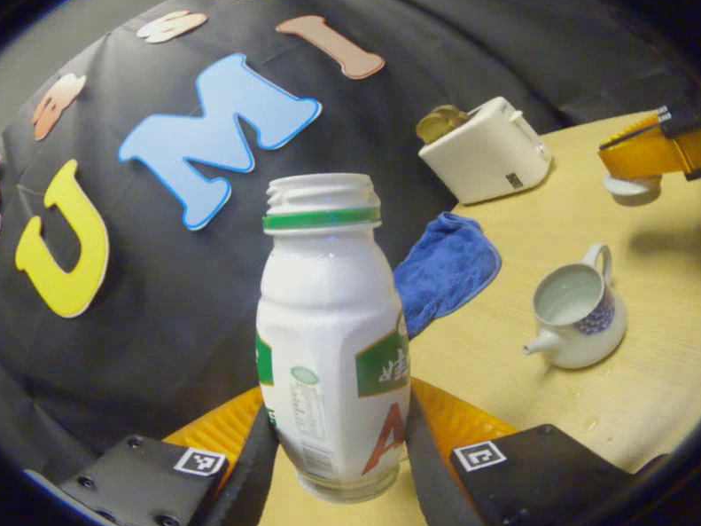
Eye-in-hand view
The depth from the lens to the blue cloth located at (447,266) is 43.4cm.
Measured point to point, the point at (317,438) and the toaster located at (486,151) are 50.7cm apart.
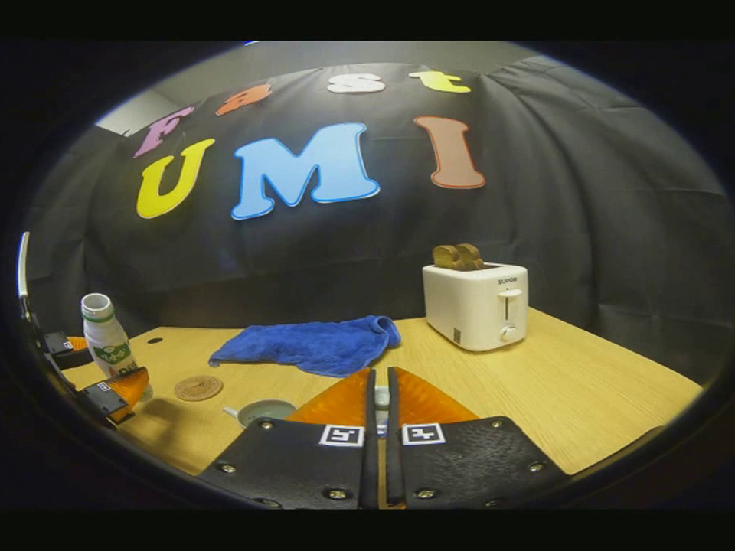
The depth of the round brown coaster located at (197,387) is 30.4cm.
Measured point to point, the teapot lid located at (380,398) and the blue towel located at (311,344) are 39.4cm apart.
